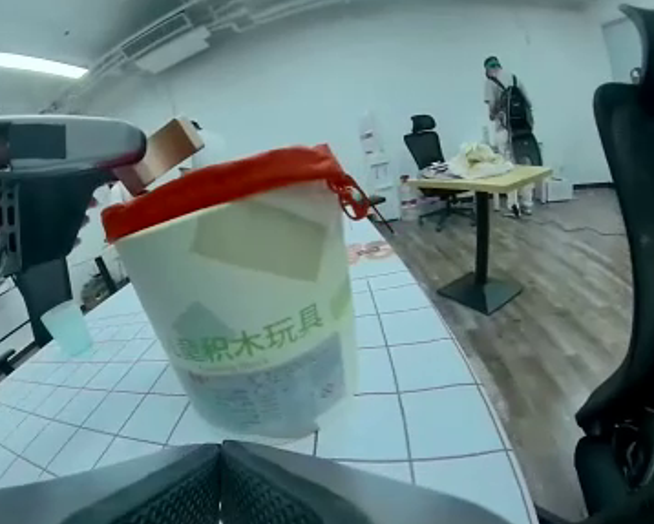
the depth at the surface at (110, 92)?
3.21 m
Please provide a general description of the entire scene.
The photograph shows an indoor room with white walls and a wood-look floor, viewed from a gripper above a table with a white grid-patterned surface. A translucent tub with a red rim and green Chinese lettering stands in the foreground, with a wooden block held by another gripper near its rim. In the background, a person wearing a cap and a black backpack stands near a yellow-topped table and an office chair.
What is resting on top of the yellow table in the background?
A pale, crumpled bundle of material is resting on the yellow table.
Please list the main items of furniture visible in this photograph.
Tables and office chairs
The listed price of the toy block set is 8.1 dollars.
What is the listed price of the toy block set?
8.1 dollars
Camera-to-surface at (360, 137) range?
3.63 m
Give the depth of the container @ (256, 322) relative to the camera.
0.15 m
What's the depth of the surface at (251, 136) in this frame?
3.59 m
